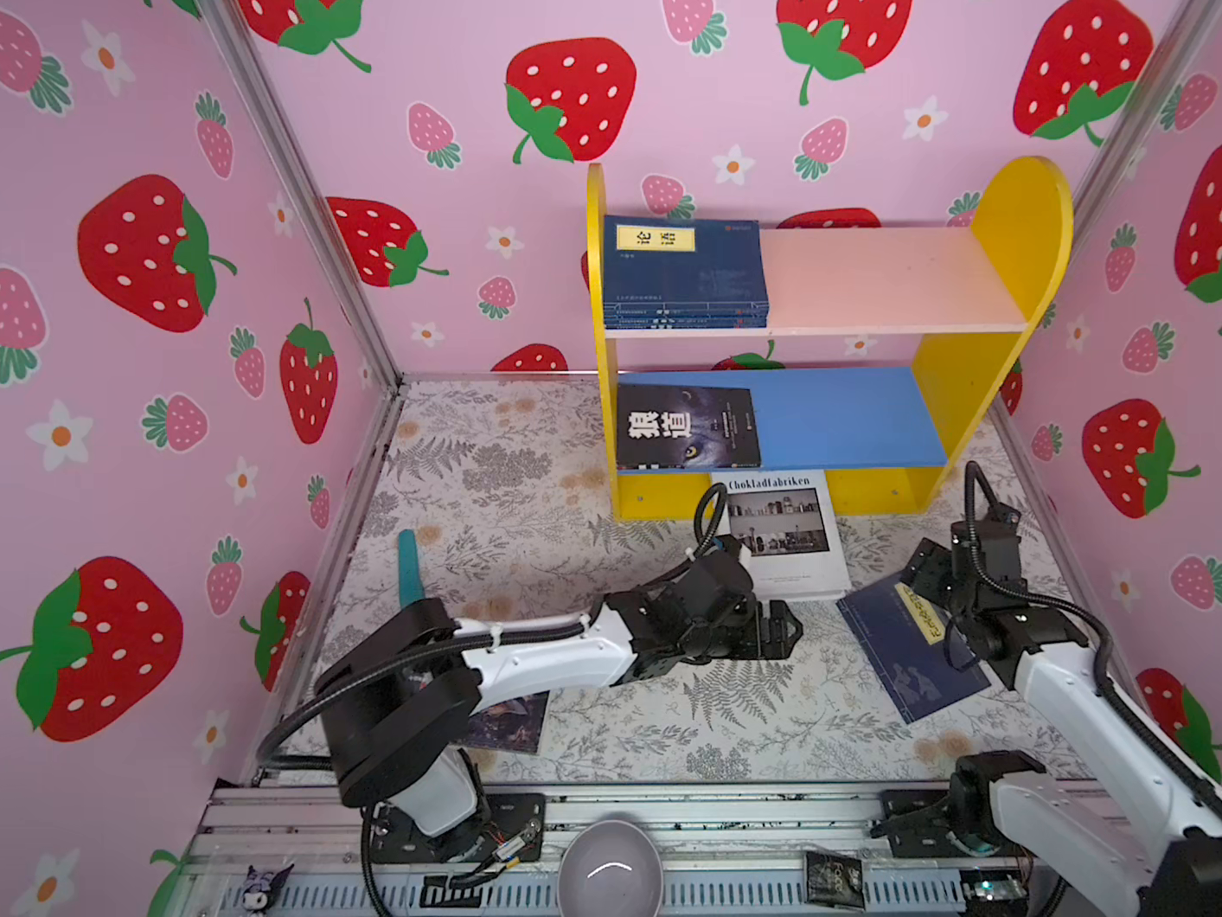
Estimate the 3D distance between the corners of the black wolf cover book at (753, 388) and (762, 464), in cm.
13.8
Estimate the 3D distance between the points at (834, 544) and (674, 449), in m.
0.286
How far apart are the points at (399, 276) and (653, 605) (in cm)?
77.5
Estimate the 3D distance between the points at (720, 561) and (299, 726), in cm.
39.9
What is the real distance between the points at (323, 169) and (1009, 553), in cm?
106.1
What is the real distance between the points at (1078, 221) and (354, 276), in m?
1.193
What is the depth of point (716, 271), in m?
0.733
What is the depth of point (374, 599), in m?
0.952
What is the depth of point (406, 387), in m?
1.260
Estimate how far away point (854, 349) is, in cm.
124.1
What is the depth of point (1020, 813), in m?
0.604
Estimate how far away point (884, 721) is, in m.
0.837
